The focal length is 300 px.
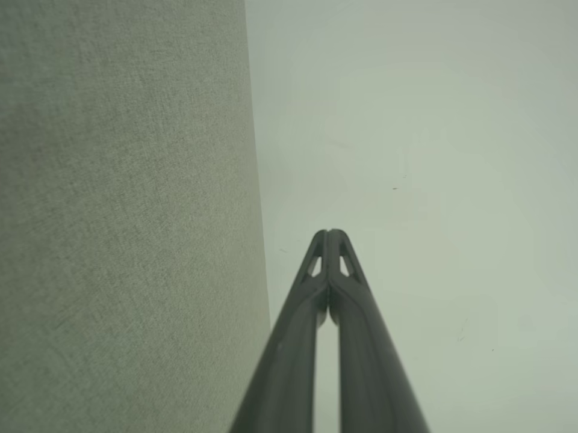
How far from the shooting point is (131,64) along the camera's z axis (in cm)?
13.4

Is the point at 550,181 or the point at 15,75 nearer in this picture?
the point at 15,75

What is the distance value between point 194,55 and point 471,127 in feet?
1.322

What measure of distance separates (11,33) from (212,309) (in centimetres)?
21.2

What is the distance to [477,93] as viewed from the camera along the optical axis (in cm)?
38.9

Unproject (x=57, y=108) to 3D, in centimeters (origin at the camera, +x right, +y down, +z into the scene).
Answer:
(-8.1, -3.8, 10.8)

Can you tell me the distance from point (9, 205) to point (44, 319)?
0.045 meters

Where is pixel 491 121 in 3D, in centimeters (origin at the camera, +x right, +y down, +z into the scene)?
(29.7, -14.1, 39.3)

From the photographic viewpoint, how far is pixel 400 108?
0.443m

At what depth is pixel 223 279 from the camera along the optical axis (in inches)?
10.56

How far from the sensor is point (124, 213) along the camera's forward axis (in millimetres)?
144

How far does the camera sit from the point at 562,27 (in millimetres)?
328

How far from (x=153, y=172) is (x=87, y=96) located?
0.048 metres

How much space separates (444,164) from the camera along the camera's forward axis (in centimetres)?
44.8

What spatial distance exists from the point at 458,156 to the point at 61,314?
48.8 cm

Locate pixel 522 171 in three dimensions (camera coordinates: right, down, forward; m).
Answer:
(0.359, -0.070, 0.406)

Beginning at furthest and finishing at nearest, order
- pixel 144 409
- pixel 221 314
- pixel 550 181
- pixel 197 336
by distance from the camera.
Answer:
pixel 550 181 → pixel 221 314 → pixel 197 336 → pixel 144 409

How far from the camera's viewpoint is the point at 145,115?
14.8cm

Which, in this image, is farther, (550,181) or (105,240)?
(550,181)

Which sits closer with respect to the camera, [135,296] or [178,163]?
[135,296]

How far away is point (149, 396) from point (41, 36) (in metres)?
0.184

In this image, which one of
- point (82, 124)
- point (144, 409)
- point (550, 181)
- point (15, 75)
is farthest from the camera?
point (550, 181)

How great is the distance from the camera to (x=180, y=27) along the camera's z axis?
6.35 inches
